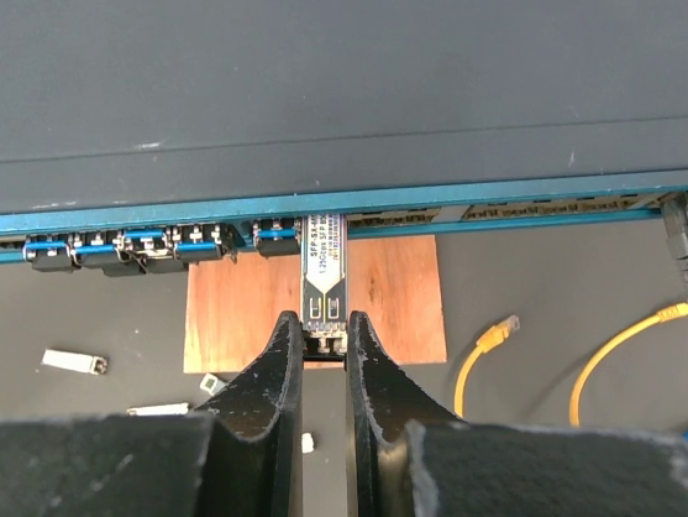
Pick the nearer of point (363, 178) and point (477, 229). Answer in a sentence. Answer: It's point (363, 178).
Camera distance of the plug seen at (323, 266), in cm? Roughly is fine. Tell me briefly. Answer: Somewhere near 14 centimetres.
If I'm looking through this camera, how far away is point (451, 116), in cm? Roughly is fine. Answer in a sentence. Answer: The depth is 14 centimetres.
Compute the depth of point (1, 97) in camera coordinates. I need it in cm. Roughly is fine. Tell me briefly. Answer: 14 centimetres, roughly.
Report the depth value at point (444, 89). I need it in cm. Roughly is fine. Tell me briefly. Answer: Roughly 14 centimetres.
What is the distance between the camera and the switch seen at (318, 68), in cm? Roughly is fine. Answer in a sentence. Answer: That's 14 centimetres.
How far away does point (337, 296) sit from the point where this was shot, in cm? Roughly is fine. Answer in a sentence. Answer: It's 14 centimetres away.
Can you estimate how far point (477, 229) is from the plug seen at (323, 266), in cm? Roughly is fine. Answer in a sentence. Answer: They're about 7 centimetres apart.
